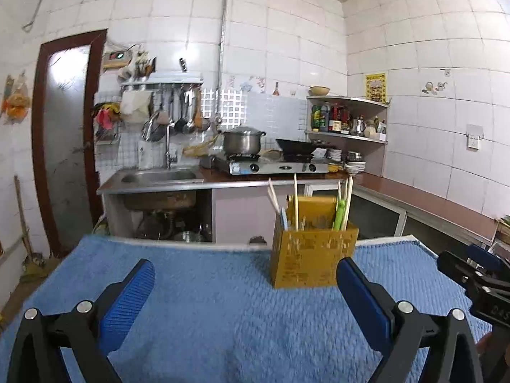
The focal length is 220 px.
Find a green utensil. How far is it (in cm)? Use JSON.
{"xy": [339, 214], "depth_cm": 42.5}
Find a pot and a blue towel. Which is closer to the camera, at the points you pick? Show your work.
Pot: at (244, 142), depth ≈ 133.6 cm
Blue towel: at (226, 329), depth ≈ 30.2 cm
Compare the depths: 30.2 < 133.6
Closer to the camera: blue towel
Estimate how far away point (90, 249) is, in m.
0.447
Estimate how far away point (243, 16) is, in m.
1.405
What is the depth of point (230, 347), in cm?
26.8
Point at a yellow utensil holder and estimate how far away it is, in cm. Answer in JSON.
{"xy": [312, 257], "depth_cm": 38.5}
